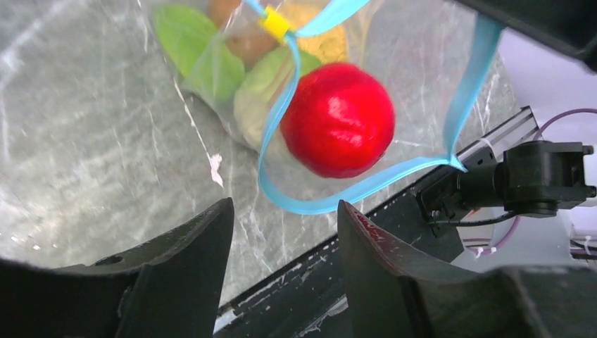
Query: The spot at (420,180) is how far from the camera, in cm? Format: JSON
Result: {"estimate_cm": 43.6}
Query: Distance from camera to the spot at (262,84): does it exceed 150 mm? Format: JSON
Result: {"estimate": true}
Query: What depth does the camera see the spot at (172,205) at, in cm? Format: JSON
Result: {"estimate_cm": 27.8}
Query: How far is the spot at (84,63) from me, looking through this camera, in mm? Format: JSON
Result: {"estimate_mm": 261}
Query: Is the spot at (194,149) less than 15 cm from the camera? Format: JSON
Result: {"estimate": false}
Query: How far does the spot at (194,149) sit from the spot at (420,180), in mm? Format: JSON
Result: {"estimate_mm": 313}
